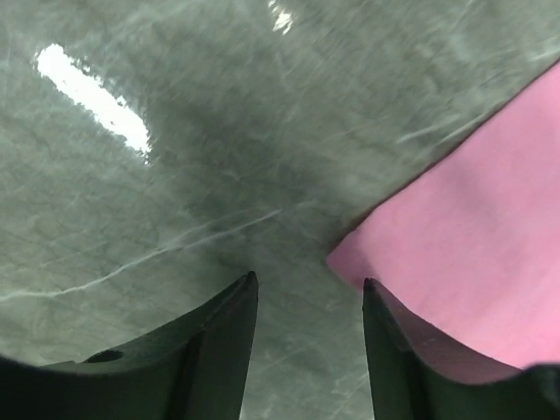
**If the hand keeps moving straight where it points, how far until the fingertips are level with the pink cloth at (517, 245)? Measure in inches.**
approximately 1.2 inches

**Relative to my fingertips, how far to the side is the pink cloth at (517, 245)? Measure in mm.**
91 millimetres right

